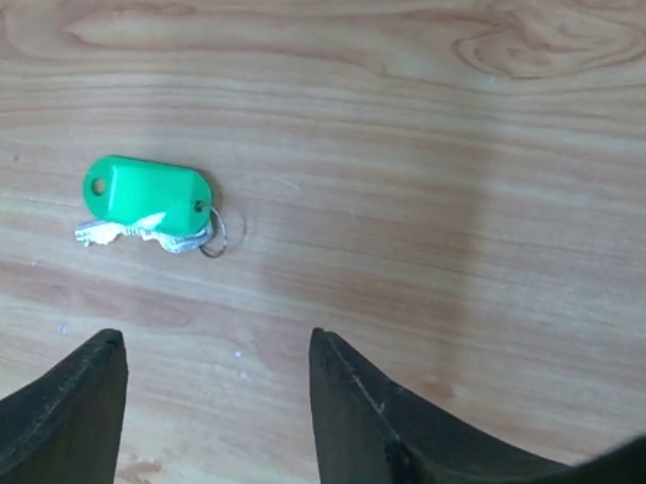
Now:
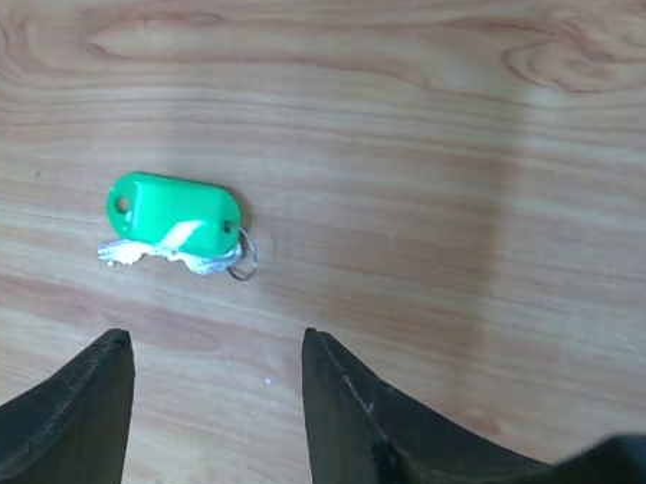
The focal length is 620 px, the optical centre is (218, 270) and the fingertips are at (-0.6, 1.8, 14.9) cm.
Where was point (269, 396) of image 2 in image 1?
[239, 369]
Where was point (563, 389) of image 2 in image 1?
[509, 354]
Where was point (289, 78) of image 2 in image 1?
[257, 65]
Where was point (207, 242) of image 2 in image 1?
[180, 222]
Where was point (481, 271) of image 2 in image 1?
[436, 246]
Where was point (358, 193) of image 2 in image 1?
[324, 174]
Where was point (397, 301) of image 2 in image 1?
[360, 275]
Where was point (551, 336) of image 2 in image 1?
[499, 305]
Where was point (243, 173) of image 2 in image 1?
[215, 156]
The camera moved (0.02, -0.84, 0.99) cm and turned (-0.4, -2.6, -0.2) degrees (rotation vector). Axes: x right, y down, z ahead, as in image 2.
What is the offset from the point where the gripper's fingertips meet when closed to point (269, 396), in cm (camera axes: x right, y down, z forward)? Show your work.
In image 1: (239, 369)
Lens distortion: small
Without the rotation = (239, 369) rotated by (0.4, 2.6, 0.2) degrees = (267, 365)
Disparity in y = 365 - 396 = -31 px
Pixels from centre = 365 - 270 = 95 px
Depth = (focal length * move down - pixels from centre * move ahead) / disparity = (620 * (-0.84) - 95 * 0.99) / (-31) = (-520.8 - 94.05) / (-31) = -614.85 / (-31) = 19.8 cm
Right of the camera = (x - centre x) * depth / focal length = (269 - 218) * 19.8 / 620 = 1.6 cm
Down from the camera = (y - centre y) * depth / focal length = (396 - 270) * 19.8 / 620 = 4.0 cm
Offset = (right, down, depth) - fingertips = (1.6, 4.0, 19.8) - (-0.6, 1.8, 14.9) = (2.2, 2.2, 4.9) cm
Between the fingers? no
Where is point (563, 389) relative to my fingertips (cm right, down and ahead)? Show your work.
In image 1: (509, 354)
Lens distortion: small
Without the rotation = (509, 354) rotated by (0.4, 2.6, 0.2) degrees = (544, 353)
Disparity in y = 353 - 389 = -36 px
Pixels from centre = 353 - 270 = 83 px
Depth = (focal length * move down - pixels from centre * move ahead) / disparity = (620 * (-0.84) - 83 * 0.99) / (-36) = (-520.8 - 82.17) / (-36) = -602.97 / (-36) = 16.7 cm
Right of the camera = (x - centre x) * depth / focal length = (563 - 218) * 16.7 / 620 = 9.3 cm
Down from the camera = (y - centre y) * depth / focal length = (389 - 270) * 16.7 / 620 = 3.2 cm
Offset = (right, down, depth) - fingertips = (9.3, 3.2, 16.7) - (-0.6, 1.8, 14.9) = (9.9, 1.4, 1.8) cm
Between the fingers? no
